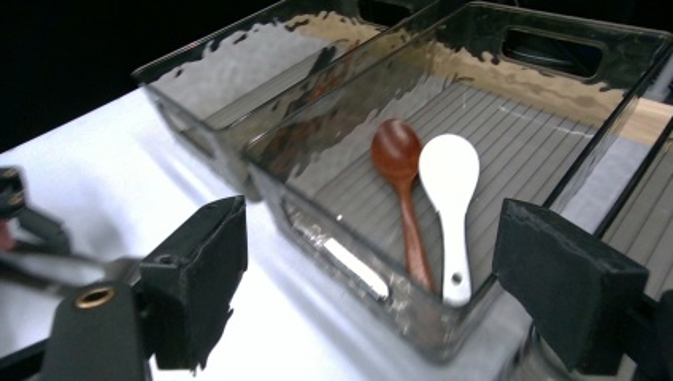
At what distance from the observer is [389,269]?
5.66 inches

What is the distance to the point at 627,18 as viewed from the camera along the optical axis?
1.07 meters

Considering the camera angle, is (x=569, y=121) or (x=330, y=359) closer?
(x=330, y=359)

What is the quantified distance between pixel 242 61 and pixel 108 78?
0.32 metres

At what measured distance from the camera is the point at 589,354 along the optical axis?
0.07 metres

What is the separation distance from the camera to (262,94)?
39.2cm

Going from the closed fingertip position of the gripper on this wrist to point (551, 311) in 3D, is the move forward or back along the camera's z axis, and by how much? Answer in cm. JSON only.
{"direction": "back", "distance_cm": 3.8}

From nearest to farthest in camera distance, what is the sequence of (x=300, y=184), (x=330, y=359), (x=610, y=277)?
1. (x=610, y=277)
2. (x=330, y=359)
3. (x=300, y=184)

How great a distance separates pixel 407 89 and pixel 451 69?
0.07 metres

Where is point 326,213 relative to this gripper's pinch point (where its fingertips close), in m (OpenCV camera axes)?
(-0.014, 0.004, 0.054)

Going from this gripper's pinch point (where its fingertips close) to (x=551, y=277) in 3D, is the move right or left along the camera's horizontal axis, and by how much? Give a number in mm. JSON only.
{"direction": "right", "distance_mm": 38}

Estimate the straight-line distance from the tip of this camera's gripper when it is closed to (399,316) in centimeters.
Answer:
8.7

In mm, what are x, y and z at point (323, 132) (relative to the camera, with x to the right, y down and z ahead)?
(-10, -43, 255)

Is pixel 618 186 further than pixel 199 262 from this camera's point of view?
Yes

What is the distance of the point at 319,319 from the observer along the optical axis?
8.26 inches

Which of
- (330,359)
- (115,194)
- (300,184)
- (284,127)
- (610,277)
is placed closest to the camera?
(610,277)

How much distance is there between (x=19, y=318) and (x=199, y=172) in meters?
0.16

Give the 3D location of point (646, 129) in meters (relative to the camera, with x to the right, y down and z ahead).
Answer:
(0.241, -0.048, 0.266)

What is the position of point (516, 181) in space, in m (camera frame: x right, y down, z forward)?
(0.136, -0.007, 0.258)

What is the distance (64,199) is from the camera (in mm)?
324

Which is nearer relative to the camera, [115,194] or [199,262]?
[199,262]

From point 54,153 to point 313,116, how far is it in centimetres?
32.6

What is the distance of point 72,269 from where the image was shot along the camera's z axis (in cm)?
26.4

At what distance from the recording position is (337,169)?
0.942 ft

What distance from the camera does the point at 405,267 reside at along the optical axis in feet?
0.73

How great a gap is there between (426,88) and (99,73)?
1.693ft

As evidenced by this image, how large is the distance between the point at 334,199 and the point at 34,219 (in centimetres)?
20.7
